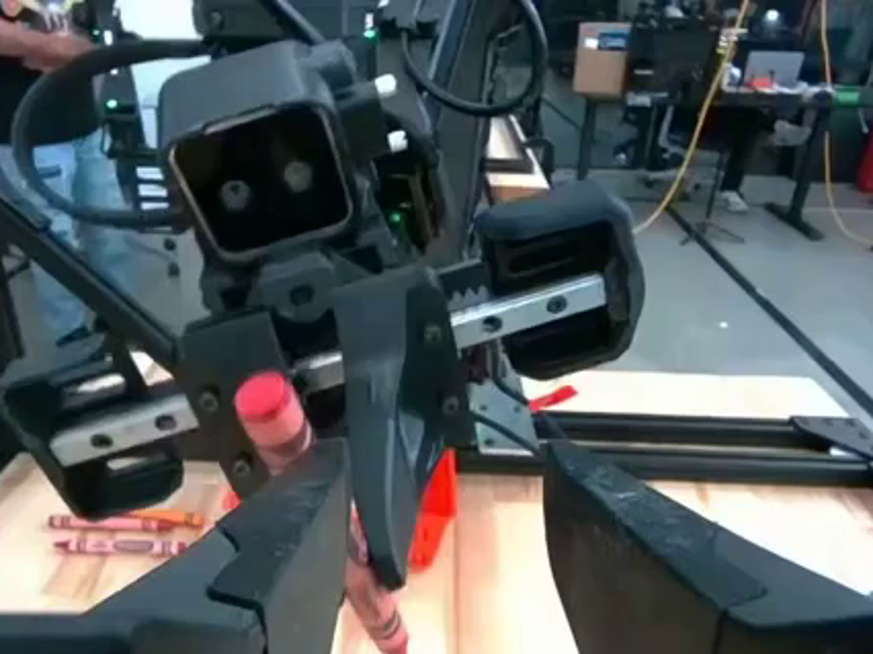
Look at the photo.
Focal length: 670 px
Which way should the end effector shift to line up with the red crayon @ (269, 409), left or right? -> That's left.
